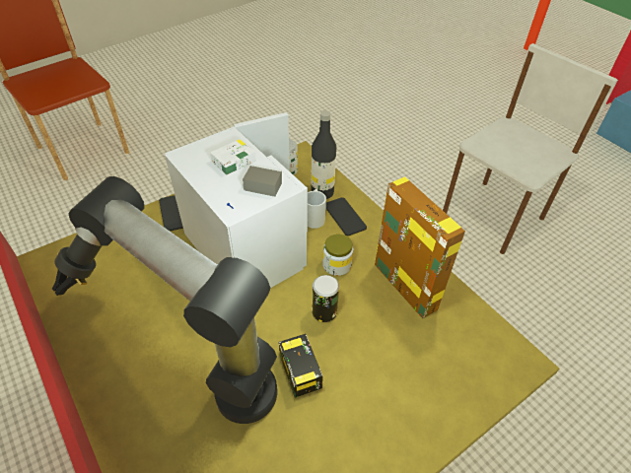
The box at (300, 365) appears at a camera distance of 1.14 m.
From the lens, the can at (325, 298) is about 1.21 m away.
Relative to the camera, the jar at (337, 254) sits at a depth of 1.33 m.
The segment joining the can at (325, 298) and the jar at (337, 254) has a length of 0.16 m.
